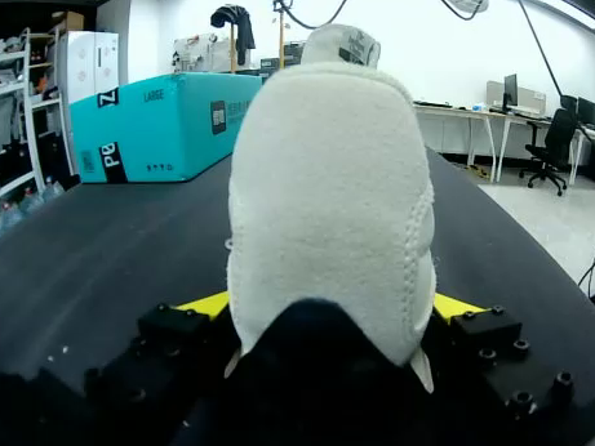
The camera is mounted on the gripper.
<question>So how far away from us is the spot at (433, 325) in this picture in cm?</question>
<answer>About 8 centimeters.</answer>
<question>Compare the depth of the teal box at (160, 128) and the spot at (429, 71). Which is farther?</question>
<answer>The spot at (429, 71).</answer>
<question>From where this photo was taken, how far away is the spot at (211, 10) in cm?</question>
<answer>About 258 centimeters.</answer>
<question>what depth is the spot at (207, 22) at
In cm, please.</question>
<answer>About 266 centimeters.</answer>
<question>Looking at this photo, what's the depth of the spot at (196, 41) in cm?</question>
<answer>About 279 centimeters.</answer>
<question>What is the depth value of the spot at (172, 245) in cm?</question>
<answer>About 22 centimeters.</answer>
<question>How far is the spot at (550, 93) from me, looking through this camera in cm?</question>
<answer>About 210 centimeters.</answer>
